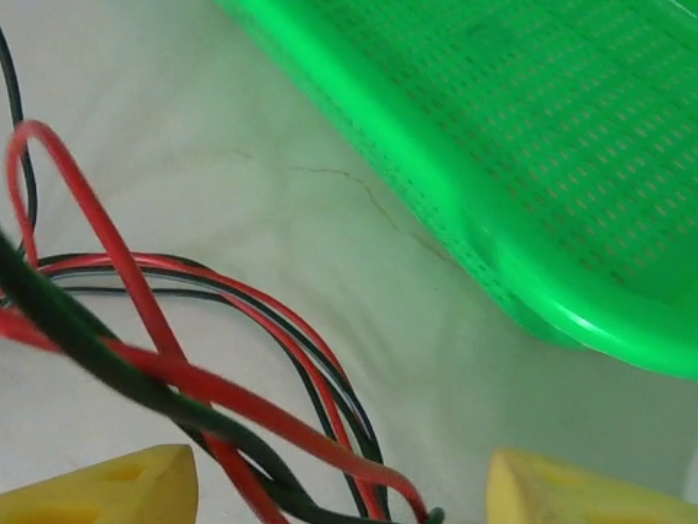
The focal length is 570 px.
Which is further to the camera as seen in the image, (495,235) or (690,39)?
(690,39)

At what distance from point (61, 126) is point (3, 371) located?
4.97 inches

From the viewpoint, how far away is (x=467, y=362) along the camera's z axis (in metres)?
0.23

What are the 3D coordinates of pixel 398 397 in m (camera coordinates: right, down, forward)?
(0.019, 0.052, 0.220)

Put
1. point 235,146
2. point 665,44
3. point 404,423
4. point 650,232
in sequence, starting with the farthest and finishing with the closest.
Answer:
point 665,44 → point 235,146 → point 650,232 → point 404,423

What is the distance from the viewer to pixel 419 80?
290 millimetres

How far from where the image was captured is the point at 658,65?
11.61 inches

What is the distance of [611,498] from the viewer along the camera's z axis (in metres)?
0.07

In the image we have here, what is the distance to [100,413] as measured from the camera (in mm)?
217

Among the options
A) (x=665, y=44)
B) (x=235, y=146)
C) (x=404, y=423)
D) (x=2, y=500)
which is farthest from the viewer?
(x=665, y=44)

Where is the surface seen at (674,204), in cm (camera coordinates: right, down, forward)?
(14.5, -2.5, 25.6)

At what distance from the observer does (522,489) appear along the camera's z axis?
0.08 meters

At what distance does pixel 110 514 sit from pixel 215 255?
0.613 feet

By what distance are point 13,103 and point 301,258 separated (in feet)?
0.57

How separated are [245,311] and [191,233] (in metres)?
0.05

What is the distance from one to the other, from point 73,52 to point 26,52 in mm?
26

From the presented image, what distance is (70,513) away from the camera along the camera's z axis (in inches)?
2.79

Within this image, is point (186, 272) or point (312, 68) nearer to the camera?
point (312, 68)

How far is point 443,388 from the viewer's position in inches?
8.74

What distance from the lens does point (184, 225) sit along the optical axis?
0.26 meters

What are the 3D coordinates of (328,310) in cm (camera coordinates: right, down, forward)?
(-0.9, 2.0, 23.7)

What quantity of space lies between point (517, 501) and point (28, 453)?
19.9 centimetres
